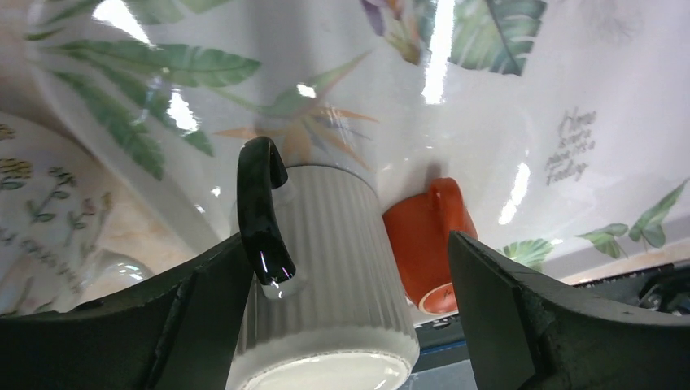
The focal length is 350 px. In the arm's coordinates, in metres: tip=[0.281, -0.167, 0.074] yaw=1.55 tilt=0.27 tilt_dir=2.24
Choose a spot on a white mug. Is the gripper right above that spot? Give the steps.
White mug: pixel (56, 184)
Spot straight below the gripper: (347, 230)
Error right in the image ≈ -0.110 m
Error up in the image ≈ 0.029 m
Image right, in the arm's axes = (cos(yaw), sin(yaw)) = (cos(1.55), sin(1.55)) = (0.021, 1.000)
Image up, in the arm's axes = (-sin(yaw), cos(yaw)) = (-1.000, 0.021)
Move = error right × image right + error up × image up = -0.110 × (0.021, 1.000) + 0.029 × (-1.000, 0.021) = (-0.031, -0.109) m
New position = tip + move = (0.281, -0.167) + (-0.031, -0.109) = (0.250, -0.276) m
Distance to move = √((-0.031)² + (-0.109)²) = 0.113 m
Lined up (within 0.02 m)? 0.113 ≥ 0.02, so no
